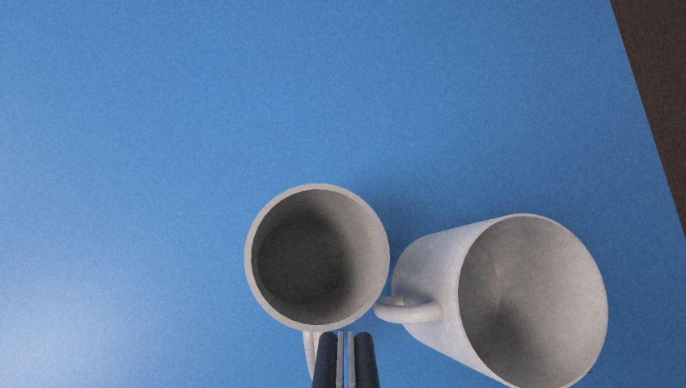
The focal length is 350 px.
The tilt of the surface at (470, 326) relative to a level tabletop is 0 degrees.
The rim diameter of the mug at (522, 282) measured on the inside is 9.0 cm.
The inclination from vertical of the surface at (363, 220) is 0 degrees.
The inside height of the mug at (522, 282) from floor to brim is 9.2 cm.
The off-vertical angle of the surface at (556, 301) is 0 degrees.
